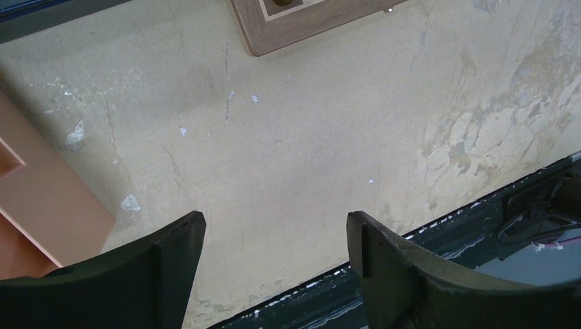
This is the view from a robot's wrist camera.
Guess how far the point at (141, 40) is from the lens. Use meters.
0.234 m from the camera.

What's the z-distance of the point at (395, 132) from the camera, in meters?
Depth: 0.333 m.

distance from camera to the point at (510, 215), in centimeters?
About 42.4 cm.

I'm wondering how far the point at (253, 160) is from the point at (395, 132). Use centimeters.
I'd say 16.3 cm.

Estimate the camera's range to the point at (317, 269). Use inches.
It's 14.4 in away.

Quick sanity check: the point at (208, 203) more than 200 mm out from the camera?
yes

